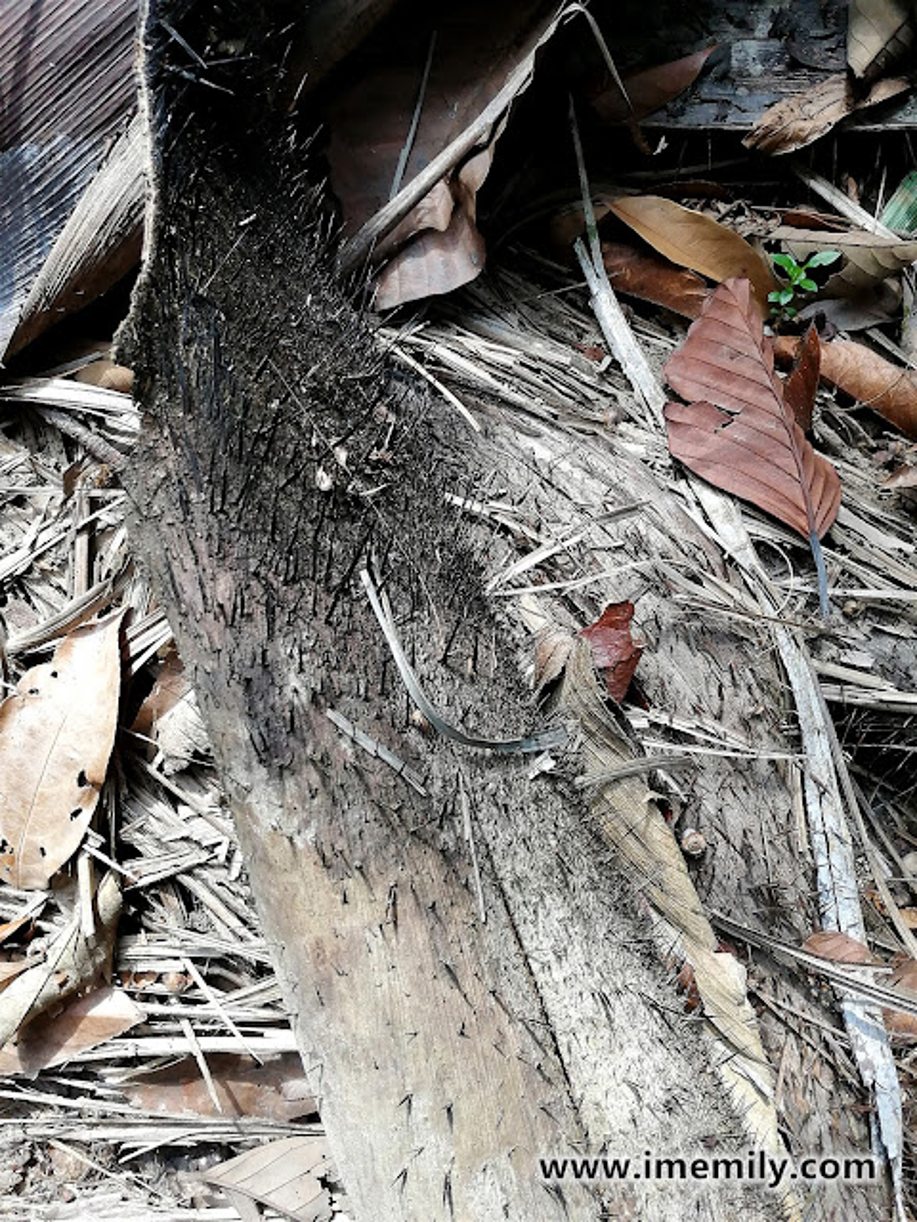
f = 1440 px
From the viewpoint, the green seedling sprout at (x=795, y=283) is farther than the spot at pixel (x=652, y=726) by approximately 9.7 cm.
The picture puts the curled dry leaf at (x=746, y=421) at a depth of 62.4 cm.
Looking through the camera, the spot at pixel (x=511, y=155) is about 67.5 cm away.
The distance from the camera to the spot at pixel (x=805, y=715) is 59.1 cm.
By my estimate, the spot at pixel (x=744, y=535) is 61.9 cm from the camera.
